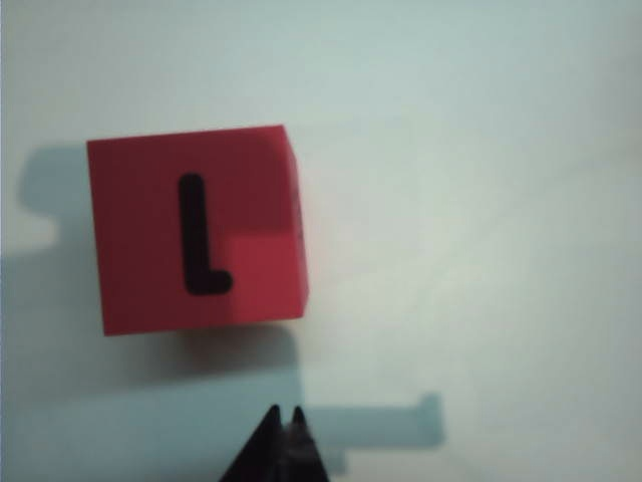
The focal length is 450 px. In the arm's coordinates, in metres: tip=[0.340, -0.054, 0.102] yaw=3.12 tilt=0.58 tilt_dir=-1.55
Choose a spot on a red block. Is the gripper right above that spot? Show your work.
Red block: at (199, 230)
Where the gripper would land: (307, 361)
Error right in the image ≈ -0.025 m
Error up in the image ≈ 0.041 m
Image right, in the arm's axes = (cos(yaw), sin(yaw)) = (cos(3.12), sin(3.12)) = (-1.000, 0.022)
Image up, in the arm's axes = (-sin(yaw), cos(yaw)) = (-0.022, -1.000)
Move = error right * image right + error up * image up = -0.025 * (-1.000, 0.022) + 0.041 * (-0.022, -1.000) = (0.024, -0.042) m
Target = tip + move = (0.340, -0.054) + (0.024, -0.042) = (0.364, -0.096) m
Distance to move = sqrt(0.024^2 + (-0.042)^2) = 0.048 m
Lined up (within 0.02 m)? 0.048 >= 0.02, so no
